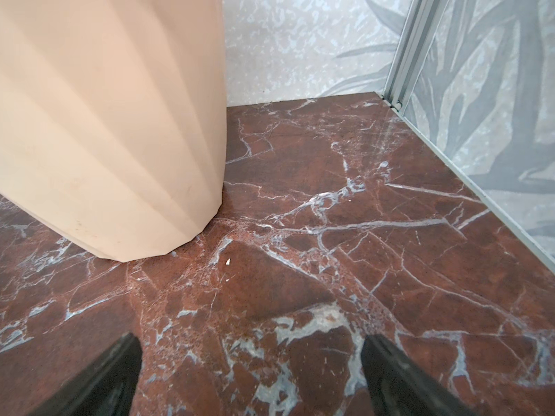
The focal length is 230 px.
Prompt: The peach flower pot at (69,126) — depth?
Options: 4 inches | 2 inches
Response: 4 inches

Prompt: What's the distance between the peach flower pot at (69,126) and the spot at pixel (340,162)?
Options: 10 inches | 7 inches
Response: 10 inches

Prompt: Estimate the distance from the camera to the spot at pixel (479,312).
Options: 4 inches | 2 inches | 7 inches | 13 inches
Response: 7 inches

